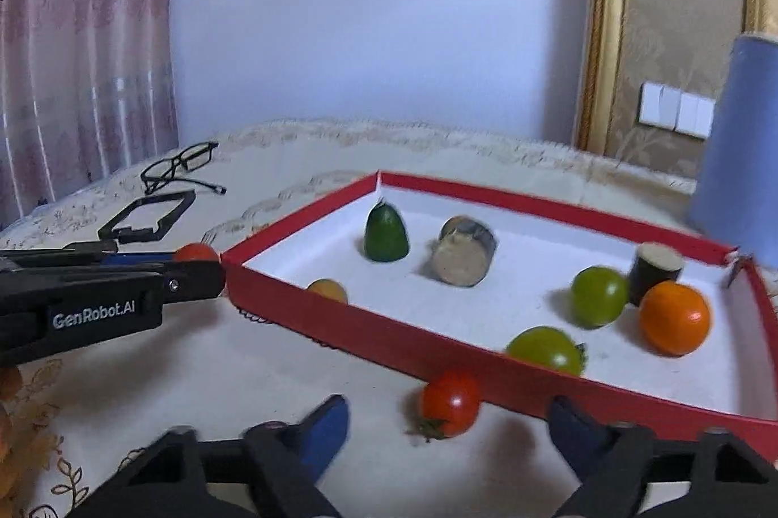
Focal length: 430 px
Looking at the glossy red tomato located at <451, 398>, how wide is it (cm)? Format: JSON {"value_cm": 2.3}
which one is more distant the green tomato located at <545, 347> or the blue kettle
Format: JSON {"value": "blue kettle"}
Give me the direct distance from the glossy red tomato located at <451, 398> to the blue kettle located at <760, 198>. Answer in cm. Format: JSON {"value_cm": 36.3}
